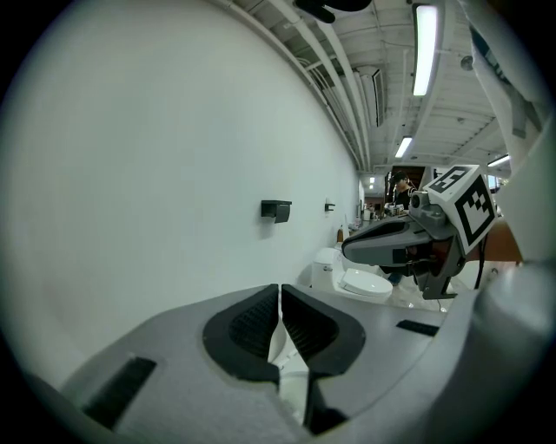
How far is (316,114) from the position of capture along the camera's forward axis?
4.278 ft

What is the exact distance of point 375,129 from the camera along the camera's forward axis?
2.174 m

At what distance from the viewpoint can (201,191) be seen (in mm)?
492

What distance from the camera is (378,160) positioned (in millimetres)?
3475

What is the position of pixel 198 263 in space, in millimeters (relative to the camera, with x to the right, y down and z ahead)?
(-339, 180, 506)

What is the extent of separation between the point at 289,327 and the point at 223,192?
593 millimetres

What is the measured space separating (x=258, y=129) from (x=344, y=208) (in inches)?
98.12

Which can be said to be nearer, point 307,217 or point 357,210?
point 307,217

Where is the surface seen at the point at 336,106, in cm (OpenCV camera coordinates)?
(88.9, -172.8, 148.7)

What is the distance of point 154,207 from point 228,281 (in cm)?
48.9

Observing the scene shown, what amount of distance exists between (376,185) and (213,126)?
7.025 metres

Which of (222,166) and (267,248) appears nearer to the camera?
(222,166)

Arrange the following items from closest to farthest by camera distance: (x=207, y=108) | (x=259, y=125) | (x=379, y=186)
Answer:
(x=207, y=108) < (x=259, y=125) < (x=379, y=186)

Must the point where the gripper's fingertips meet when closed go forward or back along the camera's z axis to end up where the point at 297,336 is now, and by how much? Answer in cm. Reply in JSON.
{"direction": "back", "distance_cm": 3.2}

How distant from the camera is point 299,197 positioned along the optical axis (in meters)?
1.104

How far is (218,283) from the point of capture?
1.927 ft

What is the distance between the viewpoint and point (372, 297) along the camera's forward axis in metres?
0.831

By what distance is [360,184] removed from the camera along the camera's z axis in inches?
195.15

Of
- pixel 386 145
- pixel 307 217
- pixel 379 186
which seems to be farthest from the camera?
pixel 379 186

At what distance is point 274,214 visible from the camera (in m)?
0.734

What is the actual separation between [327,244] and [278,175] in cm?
147.0

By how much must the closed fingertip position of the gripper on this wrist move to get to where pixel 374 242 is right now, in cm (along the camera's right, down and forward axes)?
(9.9, -3.0, 1.4)

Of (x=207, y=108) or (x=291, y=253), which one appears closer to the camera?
(x=207, y=108)

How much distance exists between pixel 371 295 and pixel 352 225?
1713 millimetres

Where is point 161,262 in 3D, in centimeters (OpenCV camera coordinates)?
(-43.2, 15.3, 38.6)

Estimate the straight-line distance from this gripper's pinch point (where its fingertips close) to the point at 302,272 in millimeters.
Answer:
1327

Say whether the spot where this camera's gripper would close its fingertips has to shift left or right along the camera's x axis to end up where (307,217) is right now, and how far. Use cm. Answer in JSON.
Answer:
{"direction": "right", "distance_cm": 28.4}
